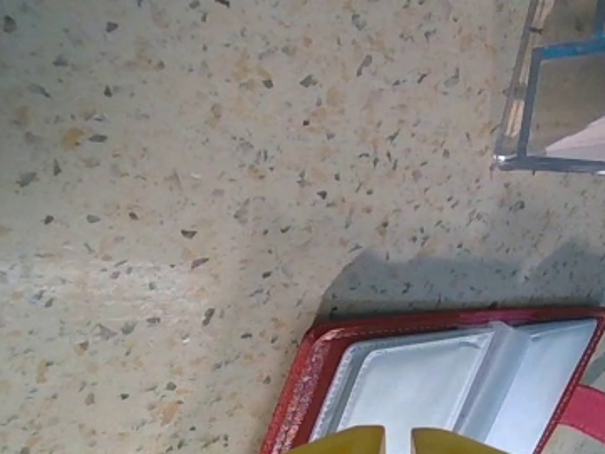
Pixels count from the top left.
By my estimate, the surface at (255,141) is 12.9 centimeters from the camera.
The camera sees the surface at (223,213) at a depth of 13.2 centimeters.
The scene depth at the surface at (495,225) is 18.6 centimeters.
Between the surface at (86,126) and the surface at (552,329), the lens is nearest to the surface at (86,126).
From the viewpoint of this photo, the surface at (463,77) is 15.1 centimeters away.
Along the camera's viewing axis, the surface at (56,265) is 11.9 centimeters out.
The straight-line distance between the surface at (463,77) and the surface at (56,265) is 9.6 centimeters.
